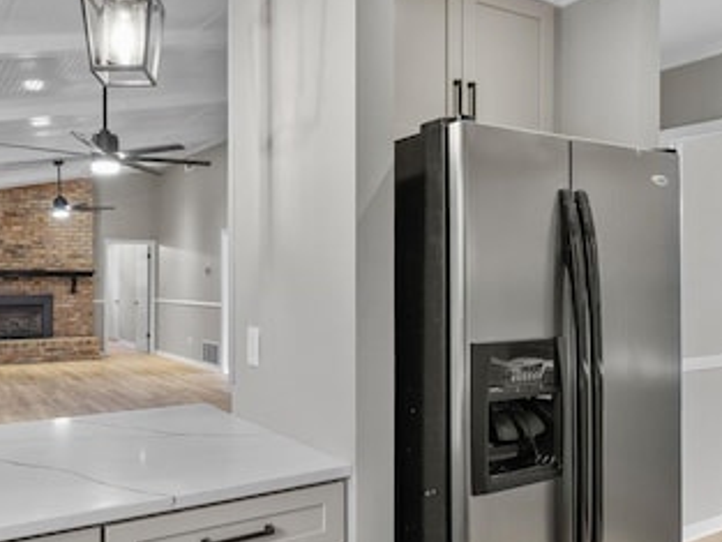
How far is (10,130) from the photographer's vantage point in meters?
6.13

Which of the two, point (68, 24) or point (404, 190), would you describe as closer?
point (404, 190)

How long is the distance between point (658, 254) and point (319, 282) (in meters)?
1.04

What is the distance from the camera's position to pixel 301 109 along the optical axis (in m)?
2.01

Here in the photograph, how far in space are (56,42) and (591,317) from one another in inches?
111

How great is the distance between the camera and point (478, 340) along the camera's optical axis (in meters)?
1.82

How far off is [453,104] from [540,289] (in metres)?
0.73

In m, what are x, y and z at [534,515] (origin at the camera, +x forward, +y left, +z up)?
(1.90, -0.44, -0.63)

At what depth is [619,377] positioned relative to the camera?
211 centimetres

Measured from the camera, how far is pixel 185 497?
151cm

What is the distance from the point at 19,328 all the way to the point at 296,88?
978 cm

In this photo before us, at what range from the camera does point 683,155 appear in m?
3.98

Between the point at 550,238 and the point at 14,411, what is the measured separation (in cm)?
611

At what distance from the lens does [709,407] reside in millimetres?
3952

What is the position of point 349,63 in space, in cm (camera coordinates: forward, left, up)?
(181, 3, 52)

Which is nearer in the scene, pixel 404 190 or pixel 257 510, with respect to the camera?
pixel 257 510

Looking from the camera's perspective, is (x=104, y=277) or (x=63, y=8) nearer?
(x=63, y=8)

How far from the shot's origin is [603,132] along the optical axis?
8.32ft

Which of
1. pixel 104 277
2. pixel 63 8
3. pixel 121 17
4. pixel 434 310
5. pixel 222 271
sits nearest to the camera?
pixel 121 17

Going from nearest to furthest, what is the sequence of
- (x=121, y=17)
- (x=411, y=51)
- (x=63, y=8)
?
(x=121, y=17)
(x=411, y=51)
(x=63, y=8)

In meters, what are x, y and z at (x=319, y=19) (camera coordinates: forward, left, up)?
(1.92, 0.12, 0.67)

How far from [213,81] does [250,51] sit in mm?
3343

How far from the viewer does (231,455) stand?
1846mm
